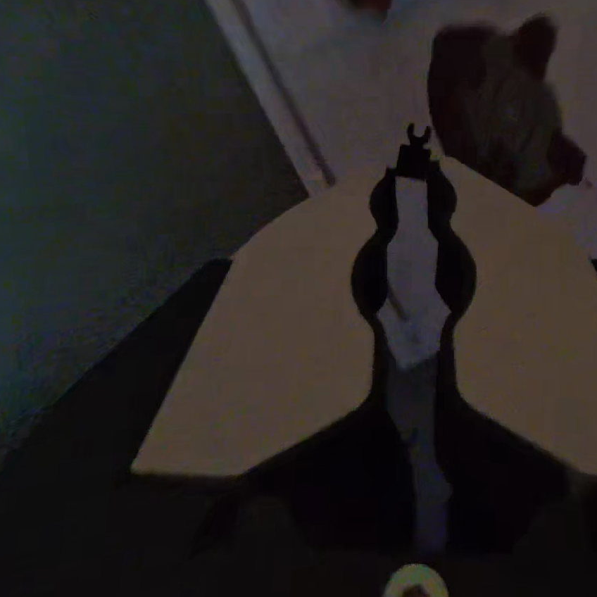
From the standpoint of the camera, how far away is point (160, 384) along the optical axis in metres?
0.082

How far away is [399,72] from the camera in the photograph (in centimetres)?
15.1

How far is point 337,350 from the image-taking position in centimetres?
8.1

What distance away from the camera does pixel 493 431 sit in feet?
0.221

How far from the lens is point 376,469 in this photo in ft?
0.620

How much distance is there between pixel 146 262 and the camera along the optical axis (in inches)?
6.90

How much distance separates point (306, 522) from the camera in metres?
0.182

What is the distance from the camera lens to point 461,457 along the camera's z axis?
73 millimetres

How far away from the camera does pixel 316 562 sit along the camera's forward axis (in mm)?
57
